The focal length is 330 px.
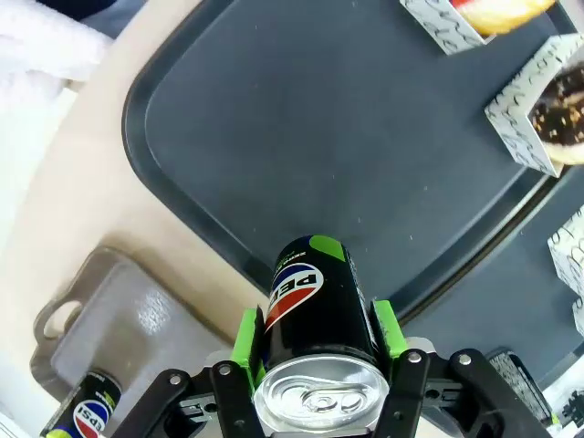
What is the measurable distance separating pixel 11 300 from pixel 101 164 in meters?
0.24

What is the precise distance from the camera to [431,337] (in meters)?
0.27

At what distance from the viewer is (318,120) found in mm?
212

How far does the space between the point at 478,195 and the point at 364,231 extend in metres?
0.10

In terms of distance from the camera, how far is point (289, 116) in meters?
0.21

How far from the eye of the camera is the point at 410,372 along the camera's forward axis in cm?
8.9

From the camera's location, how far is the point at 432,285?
9.93 inches

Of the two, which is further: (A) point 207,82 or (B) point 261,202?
(B) point 261,202

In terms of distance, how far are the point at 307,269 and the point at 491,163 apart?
17.0 centimetres

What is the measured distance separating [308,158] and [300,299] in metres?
0.12

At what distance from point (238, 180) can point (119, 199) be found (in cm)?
9.9

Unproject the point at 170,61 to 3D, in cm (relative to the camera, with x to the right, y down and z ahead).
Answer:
(-8.3, -11.1, 19.7)

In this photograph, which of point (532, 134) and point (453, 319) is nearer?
point (532, 134)

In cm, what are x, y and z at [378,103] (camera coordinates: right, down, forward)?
(5.8, -8.0, 20.6)

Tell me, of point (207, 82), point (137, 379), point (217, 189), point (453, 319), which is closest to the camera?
point (207, 82)

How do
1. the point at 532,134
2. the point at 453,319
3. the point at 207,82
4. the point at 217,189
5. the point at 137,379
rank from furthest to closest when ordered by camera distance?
1. the point at 137,379
2. the point at 453,319
3. the point at 217,189
4. the point at 207,82
5. the point at 532,134

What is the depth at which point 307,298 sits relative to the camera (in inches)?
5.08

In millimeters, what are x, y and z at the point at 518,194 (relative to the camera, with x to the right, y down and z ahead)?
(184, -23, 223)

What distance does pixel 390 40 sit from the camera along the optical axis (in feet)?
0.62

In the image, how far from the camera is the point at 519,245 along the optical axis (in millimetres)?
239

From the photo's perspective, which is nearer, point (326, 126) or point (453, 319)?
point (326, 126)

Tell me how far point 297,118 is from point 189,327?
0.640 ft

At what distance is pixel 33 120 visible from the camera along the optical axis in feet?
0.71
